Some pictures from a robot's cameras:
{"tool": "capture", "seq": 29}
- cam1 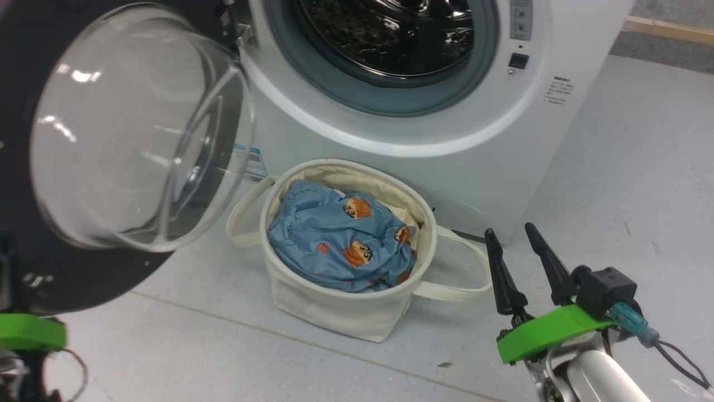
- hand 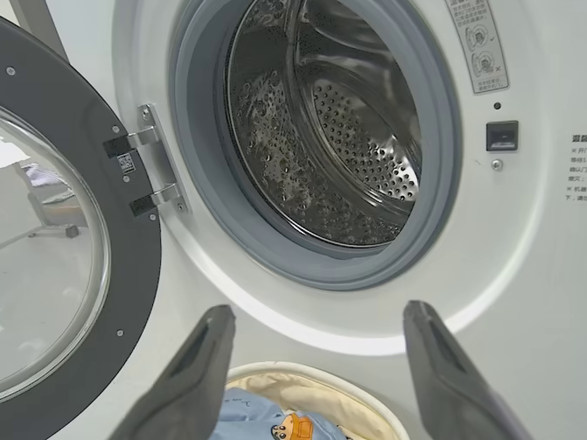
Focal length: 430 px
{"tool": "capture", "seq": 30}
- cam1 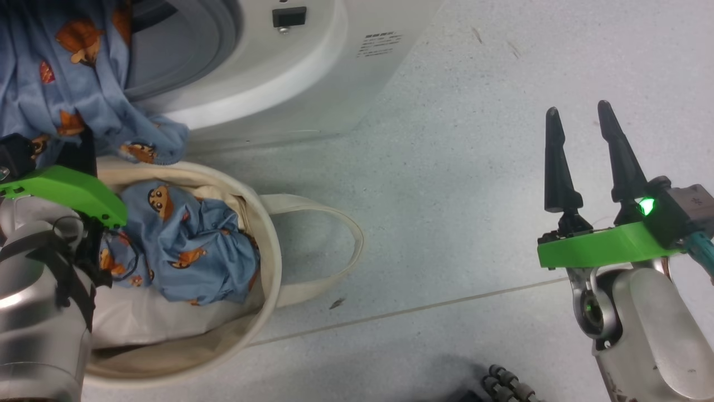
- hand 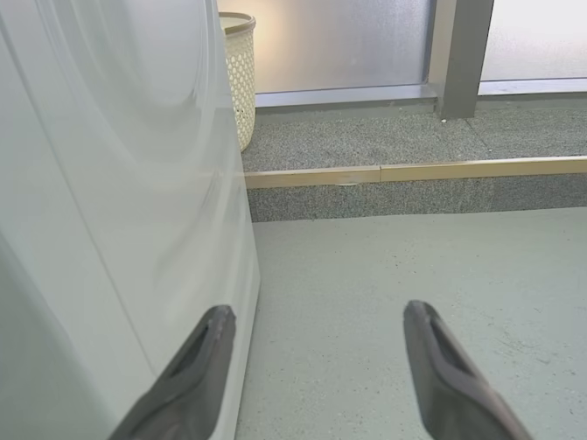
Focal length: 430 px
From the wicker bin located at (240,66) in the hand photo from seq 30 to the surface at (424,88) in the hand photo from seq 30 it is 506 mm.
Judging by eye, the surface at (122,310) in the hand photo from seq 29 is 543 mm from the camera.
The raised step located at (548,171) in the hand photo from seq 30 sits 861 mm from the camera.
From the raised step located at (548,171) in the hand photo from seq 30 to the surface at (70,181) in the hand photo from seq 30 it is 907 mm.
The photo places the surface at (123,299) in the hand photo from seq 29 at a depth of 543 mm.
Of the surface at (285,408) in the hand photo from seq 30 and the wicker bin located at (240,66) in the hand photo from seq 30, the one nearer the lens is the surface at (285,408) in the hand photo from seq 30.
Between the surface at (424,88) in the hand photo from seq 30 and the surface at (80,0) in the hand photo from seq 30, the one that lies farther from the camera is the surface at (424,88) in the hand photo from seq 30.
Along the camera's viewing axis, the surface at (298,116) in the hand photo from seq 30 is 1089 mm out.
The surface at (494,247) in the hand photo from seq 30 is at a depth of 825 mm.
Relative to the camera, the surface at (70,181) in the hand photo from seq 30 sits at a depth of 218 mm.
